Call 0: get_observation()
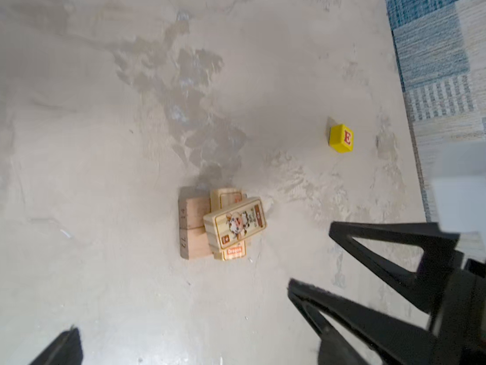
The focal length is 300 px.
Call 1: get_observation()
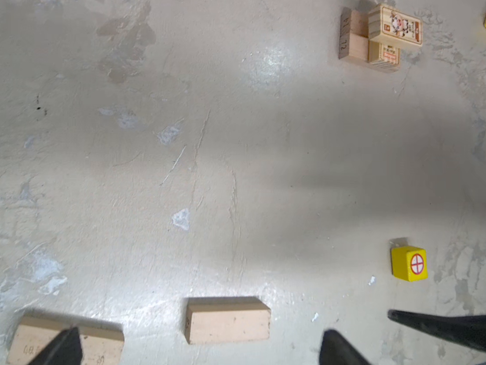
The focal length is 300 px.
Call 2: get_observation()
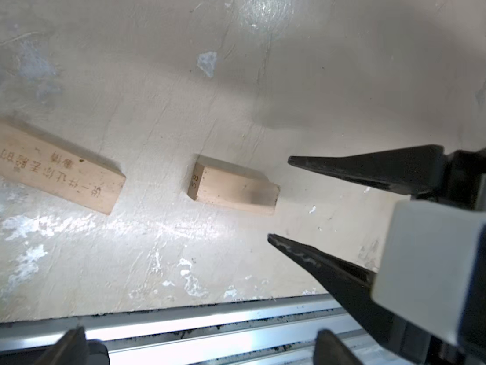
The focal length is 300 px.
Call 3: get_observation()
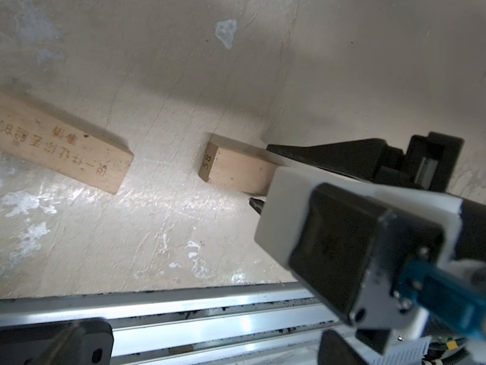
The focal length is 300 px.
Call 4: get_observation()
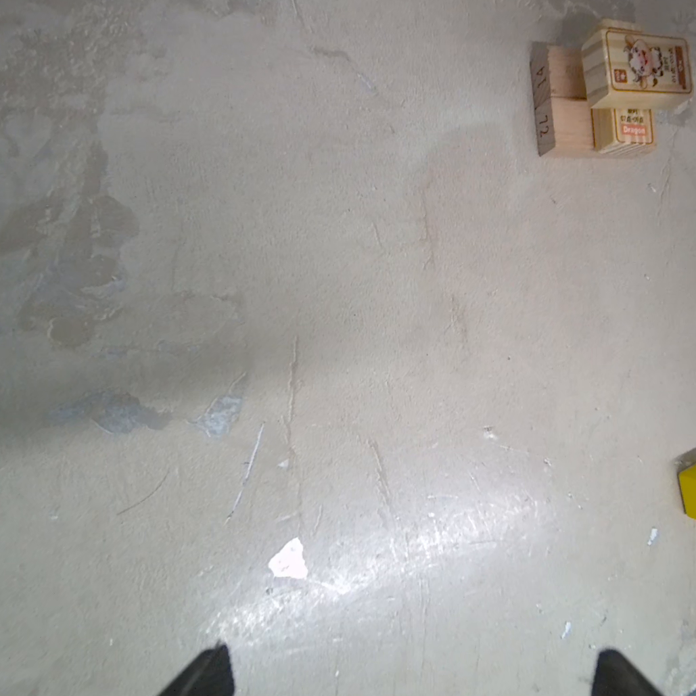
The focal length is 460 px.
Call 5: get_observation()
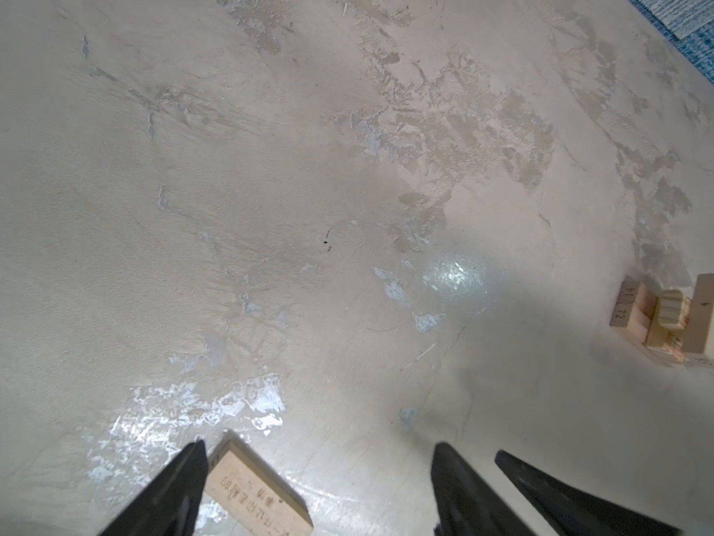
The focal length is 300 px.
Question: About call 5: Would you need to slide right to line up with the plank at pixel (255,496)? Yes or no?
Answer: No.

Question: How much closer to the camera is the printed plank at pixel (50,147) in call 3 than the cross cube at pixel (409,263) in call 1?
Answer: 6.5 in.

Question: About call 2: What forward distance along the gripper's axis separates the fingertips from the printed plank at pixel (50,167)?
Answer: 3.3 in.

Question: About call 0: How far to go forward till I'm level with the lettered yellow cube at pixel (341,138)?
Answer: 12.4 in.

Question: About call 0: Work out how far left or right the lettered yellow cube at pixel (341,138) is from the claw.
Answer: 8.0 in to the right.

